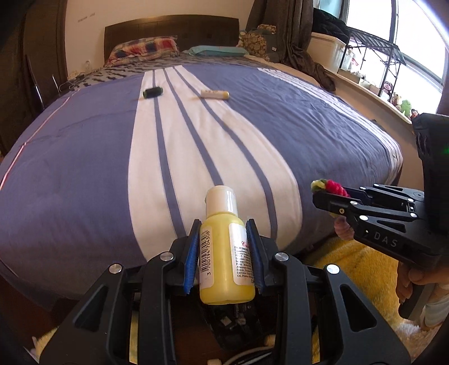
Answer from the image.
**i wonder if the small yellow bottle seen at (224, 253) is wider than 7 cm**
Nope

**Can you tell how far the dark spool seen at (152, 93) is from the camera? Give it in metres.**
0.383 m

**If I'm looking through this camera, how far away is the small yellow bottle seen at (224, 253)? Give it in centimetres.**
8.5 cm

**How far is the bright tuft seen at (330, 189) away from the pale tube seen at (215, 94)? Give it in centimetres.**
32.8 cm

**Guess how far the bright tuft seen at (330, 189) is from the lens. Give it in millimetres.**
154 mm

